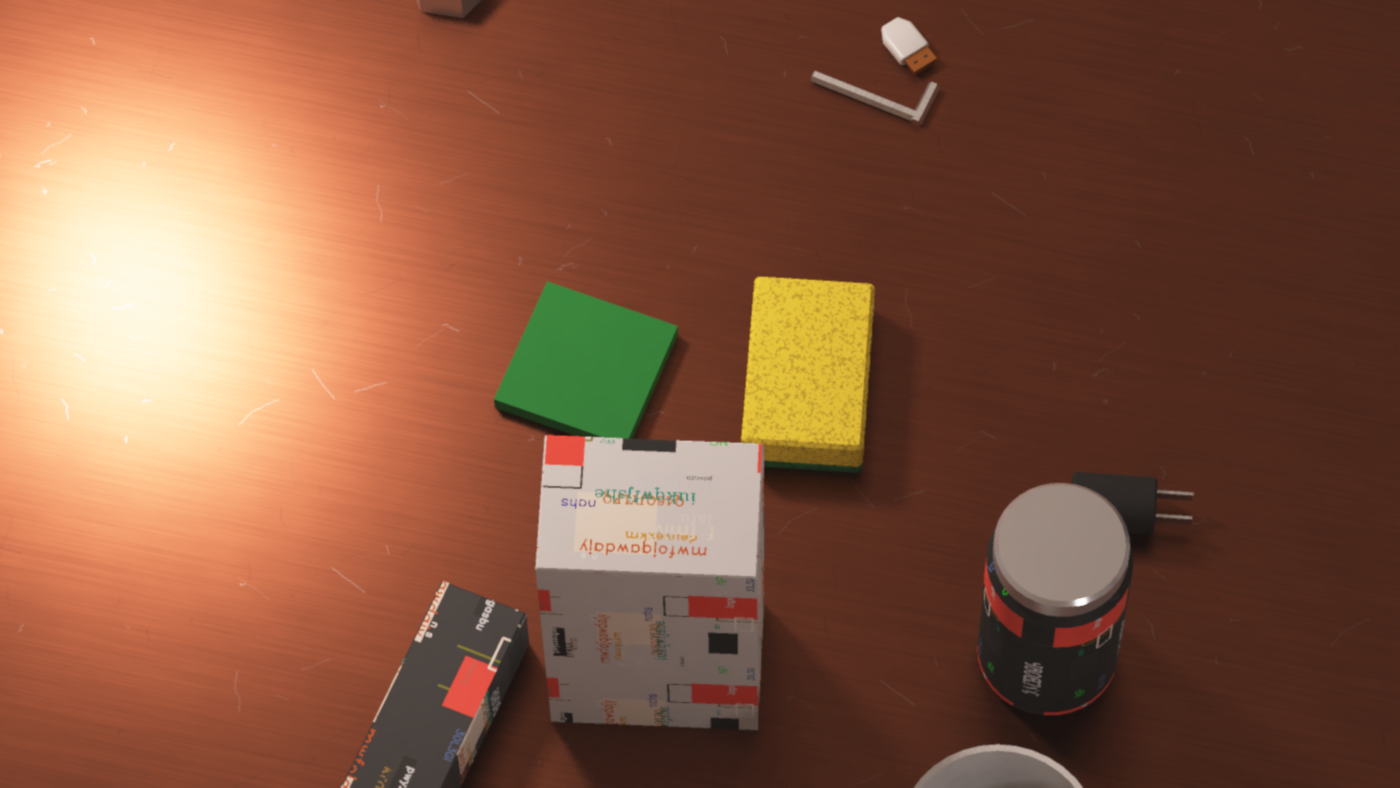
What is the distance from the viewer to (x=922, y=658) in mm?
2343

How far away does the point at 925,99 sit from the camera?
8.106ft

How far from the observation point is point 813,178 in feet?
8.06

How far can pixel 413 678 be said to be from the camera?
2301mm

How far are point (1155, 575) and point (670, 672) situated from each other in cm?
25.4

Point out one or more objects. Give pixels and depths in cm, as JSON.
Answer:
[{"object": "plug", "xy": [907, 45], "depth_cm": 248.2}, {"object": "hex key", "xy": [880, 101], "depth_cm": 247.1}]

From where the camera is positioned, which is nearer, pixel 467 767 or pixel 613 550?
pixel 613 550

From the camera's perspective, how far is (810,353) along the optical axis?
2.38 m

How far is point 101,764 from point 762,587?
32.6cm

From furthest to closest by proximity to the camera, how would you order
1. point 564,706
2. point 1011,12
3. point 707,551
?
point 1011,12
point 564,706
point 707,551

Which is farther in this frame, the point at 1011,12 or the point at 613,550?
the point at 1011,12

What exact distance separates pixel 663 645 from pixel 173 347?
0.33 metres

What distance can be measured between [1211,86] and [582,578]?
49.5 centimetres

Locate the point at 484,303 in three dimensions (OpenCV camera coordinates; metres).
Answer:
(-0.107, -0.045, 2.429)

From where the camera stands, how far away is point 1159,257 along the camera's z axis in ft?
7.99

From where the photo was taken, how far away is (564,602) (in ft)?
7.22

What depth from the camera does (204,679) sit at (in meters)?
2.34

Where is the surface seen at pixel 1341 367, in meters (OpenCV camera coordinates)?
(0.316, -0.013, 2.408)
